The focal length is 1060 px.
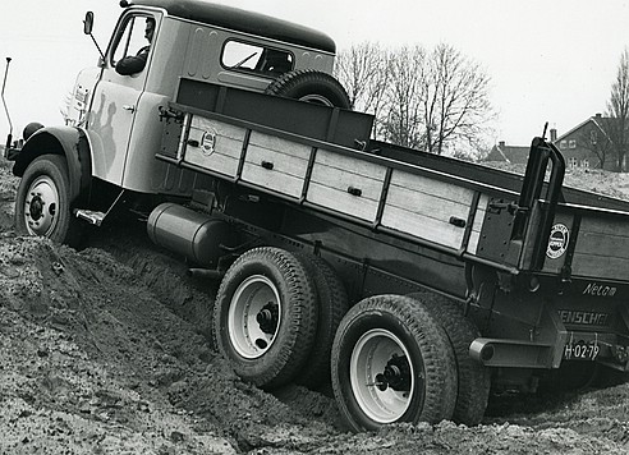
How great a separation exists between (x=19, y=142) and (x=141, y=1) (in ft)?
6.44

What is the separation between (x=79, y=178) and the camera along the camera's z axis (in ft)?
30.0

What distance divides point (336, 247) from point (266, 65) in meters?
2.86

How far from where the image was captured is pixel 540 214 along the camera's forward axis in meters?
5.69

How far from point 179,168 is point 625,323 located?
12.0ft

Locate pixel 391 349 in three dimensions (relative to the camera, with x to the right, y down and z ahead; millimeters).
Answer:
(472, 745, 6470)

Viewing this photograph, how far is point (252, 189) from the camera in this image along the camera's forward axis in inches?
298

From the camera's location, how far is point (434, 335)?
604cm

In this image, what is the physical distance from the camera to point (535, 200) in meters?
5.70

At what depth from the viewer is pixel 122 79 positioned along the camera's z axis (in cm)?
918

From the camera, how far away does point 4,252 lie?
7562 mm

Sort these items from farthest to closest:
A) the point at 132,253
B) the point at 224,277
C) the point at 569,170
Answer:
the point at 569,170
the point at 132,253
the point at 224,277

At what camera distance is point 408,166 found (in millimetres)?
6333

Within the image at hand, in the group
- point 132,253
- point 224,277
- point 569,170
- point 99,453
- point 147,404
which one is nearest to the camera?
point 99,453

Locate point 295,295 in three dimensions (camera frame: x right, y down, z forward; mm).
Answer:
(-123, 452, 7001)

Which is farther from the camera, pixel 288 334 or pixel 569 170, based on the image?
pixel 569 170

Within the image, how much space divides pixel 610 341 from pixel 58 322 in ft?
11.7

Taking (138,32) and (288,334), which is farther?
(138,32)

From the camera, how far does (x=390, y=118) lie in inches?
1312

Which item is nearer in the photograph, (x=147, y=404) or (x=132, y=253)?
(x=147, y=404)

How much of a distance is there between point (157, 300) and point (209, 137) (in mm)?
1449

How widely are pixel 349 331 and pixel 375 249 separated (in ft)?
2.15

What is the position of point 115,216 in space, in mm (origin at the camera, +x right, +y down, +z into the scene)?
(-1721, -94, 9134)
